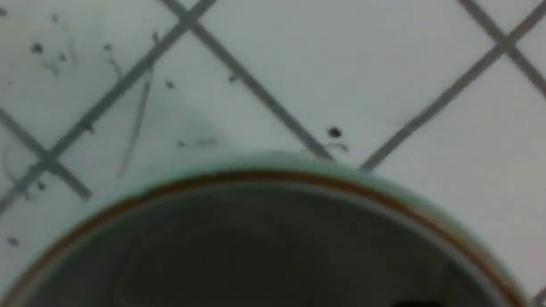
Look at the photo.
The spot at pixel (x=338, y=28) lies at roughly 16.5 centimetres from the camera.
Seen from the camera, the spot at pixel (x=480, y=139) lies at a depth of 17.4 centimetres.
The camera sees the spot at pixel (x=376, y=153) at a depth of 17.2 centimetres.
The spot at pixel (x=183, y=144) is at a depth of 16.5 centimetres.
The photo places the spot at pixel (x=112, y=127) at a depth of 16.2 centimetres.
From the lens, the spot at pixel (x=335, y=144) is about 17.0 centimetres away.
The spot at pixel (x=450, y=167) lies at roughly 17.5 centimetres from the camera.
